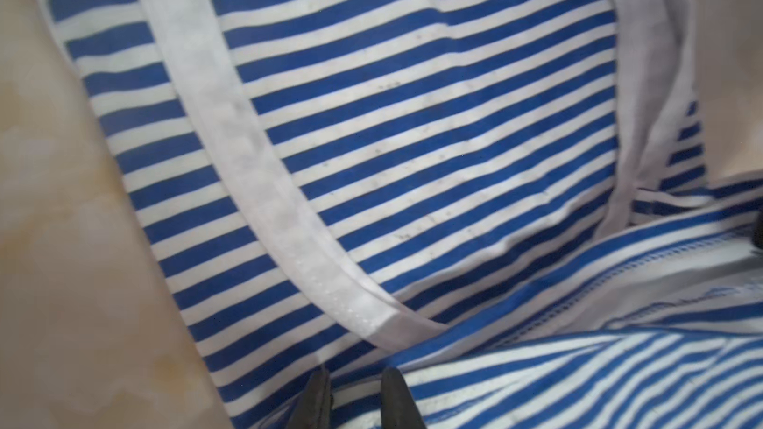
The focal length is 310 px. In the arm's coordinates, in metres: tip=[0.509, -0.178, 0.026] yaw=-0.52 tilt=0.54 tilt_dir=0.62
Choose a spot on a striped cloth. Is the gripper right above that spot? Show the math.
Striped cloth: at (399, 133)
Spot straight below the gripper: (345, 393)
Offset right in the image ≈ 0.018 m
Offset up in the image ≈ 0.077 m
Image right, in the arm's axes = (cos(yaw), sin(yaw)) = (cos(-0.52), sin(-0.52)) = (0.868, -0.497)
Image up, in the arm's axes = (-sin(yaw), cos(yaw)) = (0.497, 0.868)
Move = offset right × image right + offset up × image up = 0.018 × (0.868, -0.497) + 0.077 × (0.497, 0.868) = (0.054, 0.058) m
New position = tip + move = (0.509, -0.178) + (0.054, 0.058) = (0.563, -0.120) m
Distance to move = √(0.054² + 0.058²) = 0.079 m
Lined up (within 0.02 m)? 0.079 ≥ 0.02, so no
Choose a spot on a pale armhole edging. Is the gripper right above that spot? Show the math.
Pale armhole edging: at (308, 255)
Spot straight below the gripper: (345, 393)
Offset right in the image ≈ -0.012 m
Offset up in the image ≈ 0.041 m
Image right, in the arm's axes = (cos(yaw), sin(yaw)) = (cos(-0.52), sin(-0.52)) = (0.868, -0.497)
Image up, in the arm's axes = (-sin(yaw), cos(yaw)) = (0.497, 0.868)
Move = offset right × image right + offset up × image up = -0.012 × (0.868, -0.497) + 0.041 × (0.497, 0.868) = (0.010, 0.042) m
New position = tip + move = (0.509, -0.178) + (0.010, 0.042) = (0.519, -0.136) m
Distance to move = √(0.010² + 0.042²) = 0.043 m
Lined up (within 0.02 m)? 0.043 ≥ 0.02, so no
